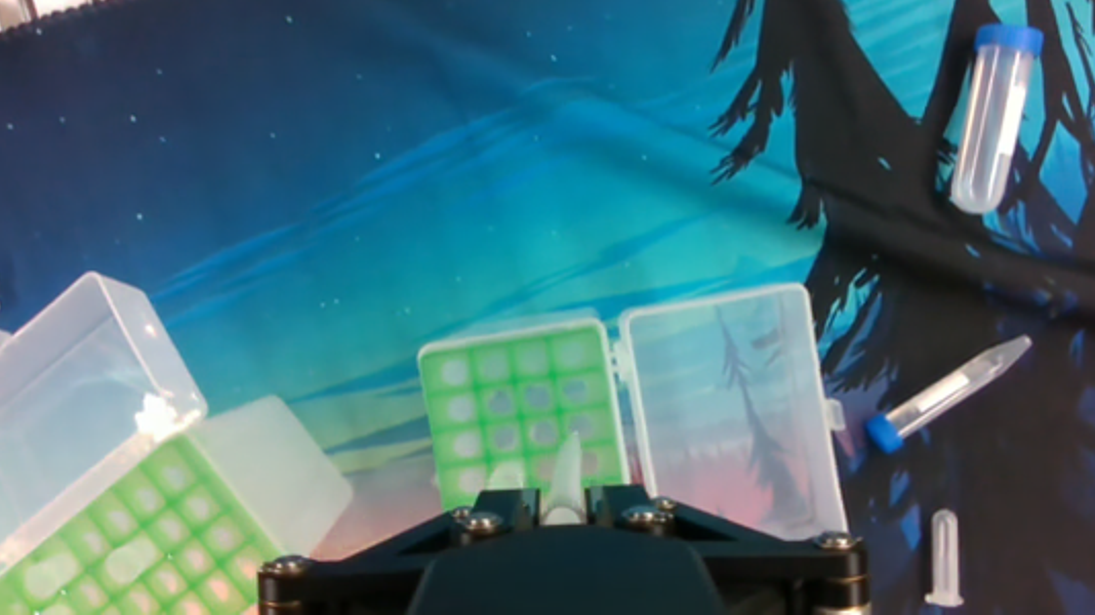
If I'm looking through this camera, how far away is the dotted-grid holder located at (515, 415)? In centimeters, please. 42.2 cm
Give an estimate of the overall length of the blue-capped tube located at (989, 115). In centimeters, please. 10.6 cm
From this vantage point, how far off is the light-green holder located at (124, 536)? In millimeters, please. 427 mm
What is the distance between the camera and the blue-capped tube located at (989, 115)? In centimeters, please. 52.3 cm
